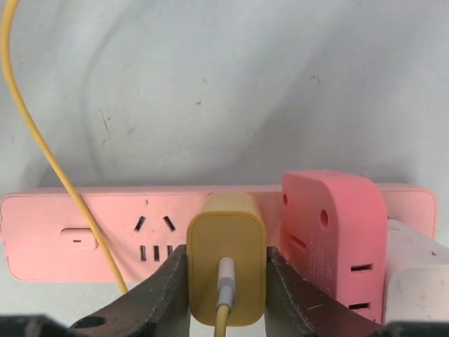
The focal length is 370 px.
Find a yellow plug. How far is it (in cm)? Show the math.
Position in the image: (228, 229)
Opposite edges: (187, 259), (265, 259)
Span in the image = 265 − 187 = 78 px
Real span ≈ 2.7 cm
Distance from the camera = focal length × real span / span in the image = 370 × 2.7 / 78 = 12.8 cm
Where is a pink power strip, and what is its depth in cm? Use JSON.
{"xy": [51, 245], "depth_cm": 17.2}
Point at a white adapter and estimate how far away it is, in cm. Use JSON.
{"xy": [431, 284], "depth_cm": 11.5}
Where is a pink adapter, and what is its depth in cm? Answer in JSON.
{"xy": [334, 223], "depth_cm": 11.1}
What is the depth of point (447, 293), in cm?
11.6
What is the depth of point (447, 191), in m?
0.19
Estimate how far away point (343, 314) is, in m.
0.08
